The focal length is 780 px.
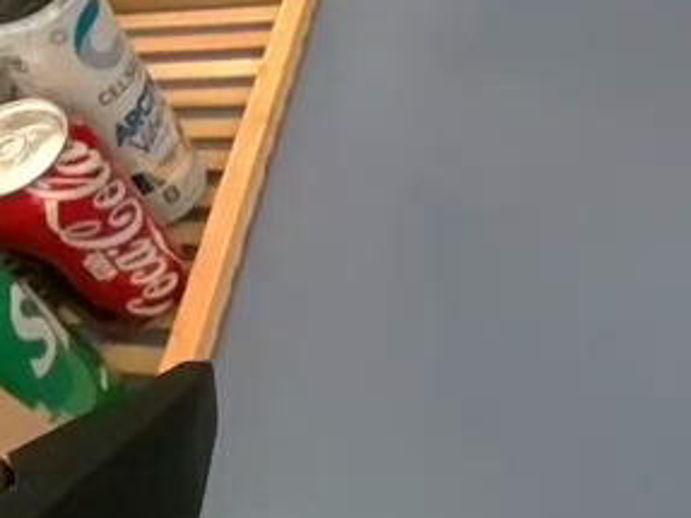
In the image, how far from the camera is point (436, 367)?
1.207ft

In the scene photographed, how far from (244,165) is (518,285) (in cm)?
16.6

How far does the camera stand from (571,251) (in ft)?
1.270

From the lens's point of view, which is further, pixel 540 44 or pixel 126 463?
pixel 540 44

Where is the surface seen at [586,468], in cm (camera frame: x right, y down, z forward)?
(10.2, 8.9, 32.6)

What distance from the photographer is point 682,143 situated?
1.343ft

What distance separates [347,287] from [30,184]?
16.1 cm

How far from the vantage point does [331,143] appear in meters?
0.464

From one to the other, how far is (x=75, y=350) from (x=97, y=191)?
0.068 m

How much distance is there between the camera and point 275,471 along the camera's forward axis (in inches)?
14.01

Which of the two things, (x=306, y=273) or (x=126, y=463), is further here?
(x=306, y=273)

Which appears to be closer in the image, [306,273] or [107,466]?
[107,466]

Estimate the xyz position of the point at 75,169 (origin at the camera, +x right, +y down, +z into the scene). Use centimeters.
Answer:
(-10.9, -3.6, 32.2)

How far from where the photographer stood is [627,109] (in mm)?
430

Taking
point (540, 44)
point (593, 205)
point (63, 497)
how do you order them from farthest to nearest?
point (540, 44)
point (593, 205)
point (63, 497)

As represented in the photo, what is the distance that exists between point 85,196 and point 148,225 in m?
0.045

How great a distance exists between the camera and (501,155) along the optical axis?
0.432 metres

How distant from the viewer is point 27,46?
33.2 cm

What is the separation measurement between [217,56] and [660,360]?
1.117 ft

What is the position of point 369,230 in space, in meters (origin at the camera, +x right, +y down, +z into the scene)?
(0.013, -0.016, 0.421)

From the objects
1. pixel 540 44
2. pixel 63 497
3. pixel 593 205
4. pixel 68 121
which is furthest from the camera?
pixel 540 44

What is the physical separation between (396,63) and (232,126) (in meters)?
0.110

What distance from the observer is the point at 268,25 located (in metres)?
0.532
